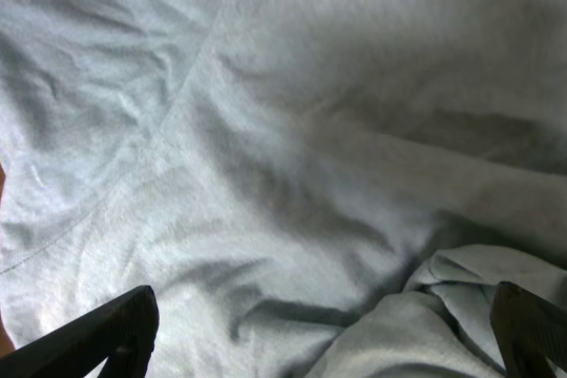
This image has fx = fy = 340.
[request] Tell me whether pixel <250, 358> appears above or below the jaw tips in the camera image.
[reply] below
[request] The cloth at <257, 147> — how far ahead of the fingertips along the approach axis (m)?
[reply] 0.091 meters
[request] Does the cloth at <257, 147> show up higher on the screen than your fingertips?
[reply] yes
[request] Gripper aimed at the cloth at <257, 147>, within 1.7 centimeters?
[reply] no
